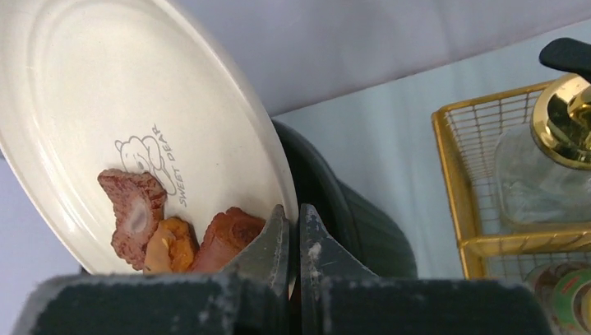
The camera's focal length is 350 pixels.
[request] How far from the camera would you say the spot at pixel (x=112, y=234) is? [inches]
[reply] around 8.9 in
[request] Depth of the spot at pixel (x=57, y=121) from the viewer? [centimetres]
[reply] around 20.1 cm
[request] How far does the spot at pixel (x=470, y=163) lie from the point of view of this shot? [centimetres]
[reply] around 30.8 cm
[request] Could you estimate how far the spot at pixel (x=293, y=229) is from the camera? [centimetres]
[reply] around 11.8 cm
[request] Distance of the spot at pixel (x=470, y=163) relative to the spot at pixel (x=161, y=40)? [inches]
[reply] around 10.7 in
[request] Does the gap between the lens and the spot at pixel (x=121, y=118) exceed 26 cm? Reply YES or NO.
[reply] NO
